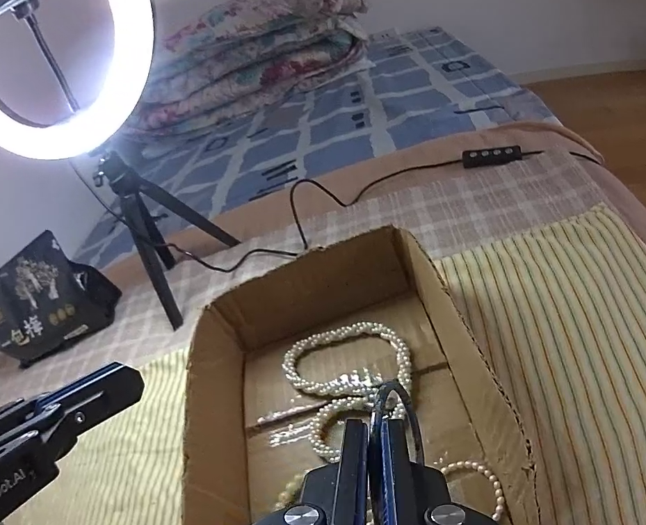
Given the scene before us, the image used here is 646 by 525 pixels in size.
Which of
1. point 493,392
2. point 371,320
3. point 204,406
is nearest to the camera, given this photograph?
point 493,392

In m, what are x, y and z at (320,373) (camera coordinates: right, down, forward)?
(-0.003, 0.080, 0.305)

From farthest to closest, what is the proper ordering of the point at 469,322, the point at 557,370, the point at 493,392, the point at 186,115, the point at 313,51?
the point at 186,115
the point at 313,51
the point at 469,322
the point at 557,370
the point at 493,392

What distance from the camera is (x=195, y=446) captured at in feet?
0.78

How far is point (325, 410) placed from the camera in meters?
0.27

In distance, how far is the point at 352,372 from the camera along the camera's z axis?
0.29m

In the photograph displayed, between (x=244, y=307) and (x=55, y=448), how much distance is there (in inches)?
8.57

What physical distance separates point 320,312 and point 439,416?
132 millimetres

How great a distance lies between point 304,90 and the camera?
3.552 ft

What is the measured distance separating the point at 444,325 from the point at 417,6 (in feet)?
4.77

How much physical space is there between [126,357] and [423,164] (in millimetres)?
414

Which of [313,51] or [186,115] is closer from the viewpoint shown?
[313,51]

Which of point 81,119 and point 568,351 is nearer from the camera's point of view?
point 568,351

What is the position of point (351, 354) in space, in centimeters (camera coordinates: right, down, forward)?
(2.0, 6.7, 30.7)

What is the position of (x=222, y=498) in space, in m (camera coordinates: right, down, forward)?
(-0.065, 0.141, 0.228)

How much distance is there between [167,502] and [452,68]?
0.94m

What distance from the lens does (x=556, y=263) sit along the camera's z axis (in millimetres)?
296

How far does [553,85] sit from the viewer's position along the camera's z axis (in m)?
1.37

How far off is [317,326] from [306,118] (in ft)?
2.15

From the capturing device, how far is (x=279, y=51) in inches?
40.19

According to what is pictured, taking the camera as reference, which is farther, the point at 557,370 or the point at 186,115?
the point at 186,115

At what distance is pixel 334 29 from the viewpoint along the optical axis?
0.97 m

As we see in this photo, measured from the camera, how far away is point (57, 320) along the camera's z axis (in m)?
0.51
